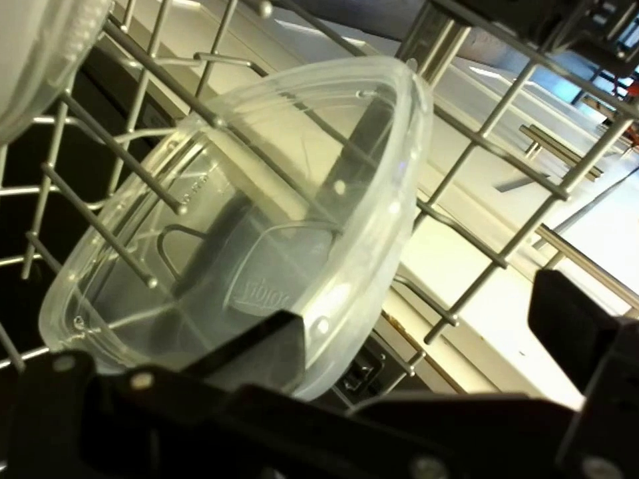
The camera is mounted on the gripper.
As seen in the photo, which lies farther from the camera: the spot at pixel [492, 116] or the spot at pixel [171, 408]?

the spot at pixel [492, 116]

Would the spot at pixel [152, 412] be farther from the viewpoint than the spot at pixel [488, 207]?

nope

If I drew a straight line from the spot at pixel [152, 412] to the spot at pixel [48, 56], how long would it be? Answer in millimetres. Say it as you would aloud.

ninety-six millimetres

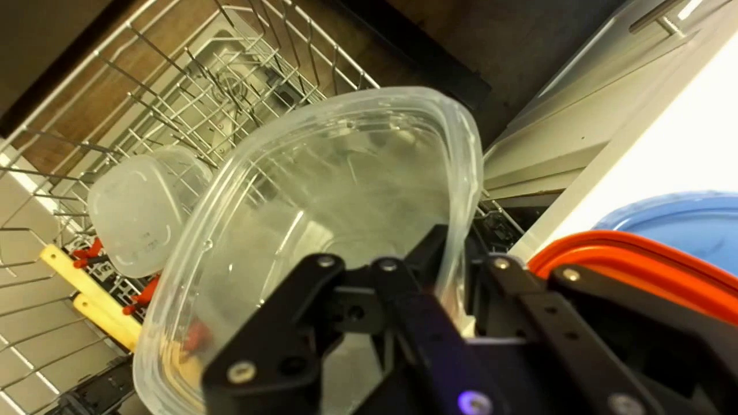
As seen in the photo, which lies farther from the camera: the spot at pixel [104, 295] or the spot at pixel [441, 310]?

the spot at pixel [104, 295]

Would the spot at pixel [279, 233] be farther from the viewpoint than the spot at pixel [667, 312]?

yep

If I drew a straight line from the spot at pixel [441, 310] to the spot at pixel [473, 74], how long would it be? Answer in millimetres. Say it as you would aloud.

one thousand one hundred eighty-eight millimetres

